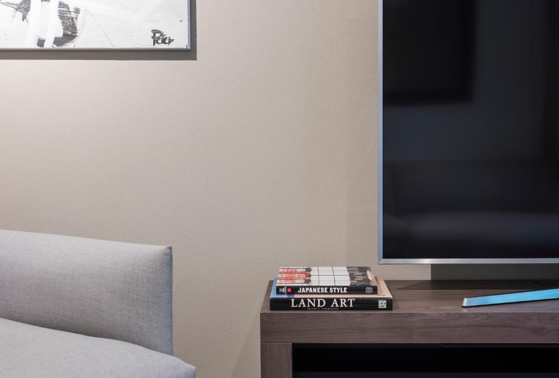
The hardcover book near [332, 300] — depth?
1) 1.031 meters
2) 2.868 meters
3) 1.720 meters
3
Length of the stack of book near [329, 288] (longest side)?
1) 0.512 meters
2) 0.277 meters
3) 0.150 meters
2
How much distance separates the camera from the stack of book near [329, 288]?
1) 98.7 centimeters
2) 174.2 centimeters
2
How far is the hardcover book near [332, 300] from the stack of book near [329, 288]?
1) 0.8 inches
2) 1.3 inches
2
